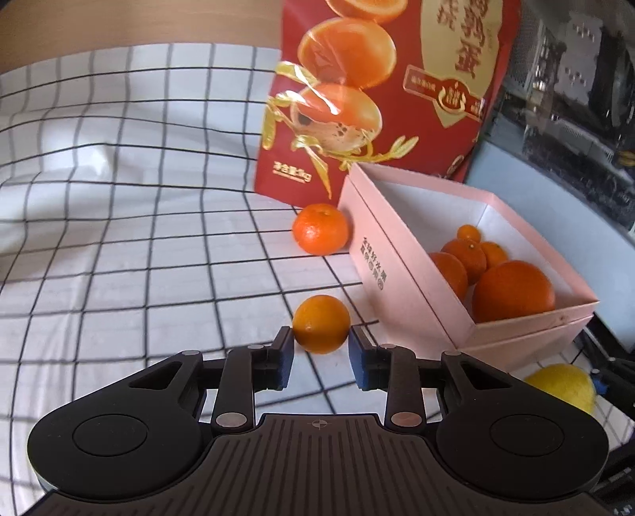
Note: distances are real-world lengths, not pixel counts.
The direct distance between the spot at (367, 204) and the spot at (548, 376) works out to eighteen centimetres.
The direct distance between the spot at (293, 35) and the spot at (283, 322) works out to twenty-five centimetres.
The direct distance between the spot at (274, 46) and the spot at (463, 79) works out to twenty-one centimetres.
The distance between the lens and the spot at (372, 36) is twenty-one centimetres.
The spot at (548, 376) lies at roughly thirteen centimetres from the camera.
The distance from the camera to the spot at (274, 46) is twenty-seven centimetres.
